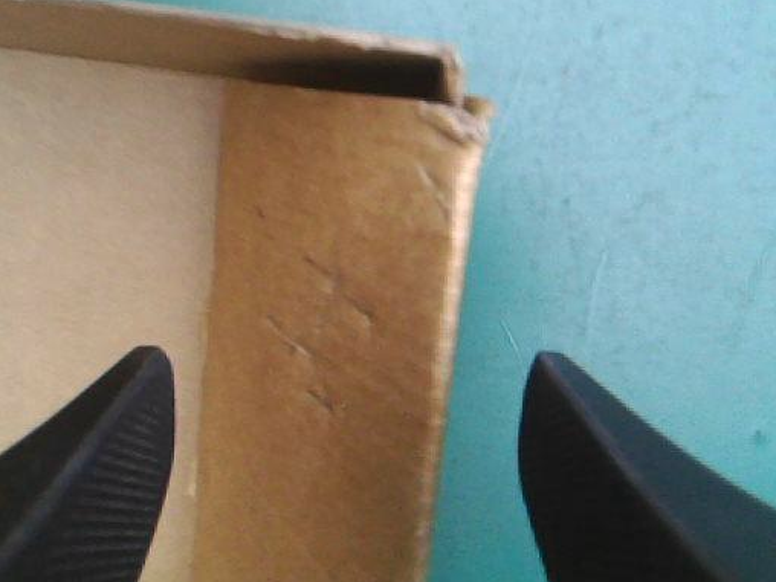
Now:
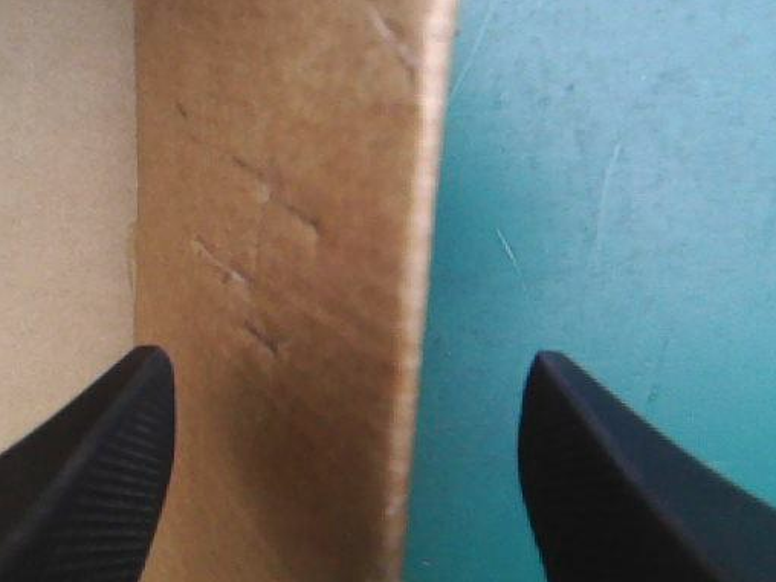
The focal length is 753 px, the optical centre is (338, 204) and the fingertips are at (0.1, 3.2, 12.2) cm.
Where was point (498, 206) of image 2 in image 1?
[503, 300]
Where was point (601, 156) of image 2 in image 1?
[591, 261]
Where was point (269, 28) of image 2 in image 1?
[338, 162]
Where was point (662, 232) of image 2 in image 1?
[643, 331]
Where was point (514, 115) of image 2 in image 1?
[517, 222]
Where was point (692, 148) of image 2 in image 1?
[669, 259]
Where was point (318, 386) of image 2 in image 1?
[367, 438]
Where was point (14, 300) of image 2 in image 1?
[83, 360]
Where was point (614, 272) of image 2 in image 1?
[602, 363]
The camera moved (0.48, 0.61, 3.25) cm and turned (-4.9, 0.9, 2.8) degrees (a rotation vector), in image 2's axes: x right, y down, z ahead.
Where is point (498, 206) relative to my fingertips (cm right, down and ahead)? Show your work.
In image 1: (503, 300)
Lens distortion: small
With the camera's turn undone = (503, 300) rotated by (4.9, -0.9, -2.8) degrees = (492, 227)
Disparity in y = 227 - 206 = 21 px
Pixels from centre = 227 - 204 = 23 px
Depth = (focal length × move down - pixels from centre × move ahead) / disparity = (753 × 0.61 - 23 × 3.25) / 21 = (459.33 - 74.75) / 21 = 384.58 / 21 = 18.3 cm
Right of the camera = (x - centre x) × depth / focal length = (498 - 338) × 18.3 / 753 = 3.9 cm
Down from the camera = (y - centre y) × depth / focal length = (206 - 204) × 18.3 / 753 = 0.0 cm
From the fingertips = (right, down, depth) - fingertips = (3.9, 0.0, 18.3) - (0.1, 3.2, 12.2) = (3.8, -3.2, 6.1) cm
Between the fingers? no
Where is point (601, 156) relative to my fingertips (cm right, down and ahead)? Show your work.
In image 1: (591, 261)
Lens distortion: small
With the camera's turn undone = (591, 261) rotated by (4.9, -0.9, -2.8) degrees = (578, 184)
Disparity in y = 184 - 156 = 28 px
Pixels from centre = 184 - 204 = -20 px
Depth = (focal length × move down - pixels from centre × move ahead) / disparity = (753 × 0.61 - (-20) × 3.25) / 28 = (459.33 - (-65)) / 28 = 524.33 / 28 = 18.7 cm
Right of the camera = (x - centre x) × depth / focal length = (601 - 338) × 18.7 / 753 = 6.5 cm
Down from the camera = (y - centre y) × depth / focal length = (156 - 204) × 18.7 / 753 = -1.2 cm
From the fingertips = (right, down, depth) - fingertips = (6.5, -1.2, 18.7) - (0.1, 3.2, 12.2) = (6.4, -4.4, 6.5) cm
Between the fingers? no
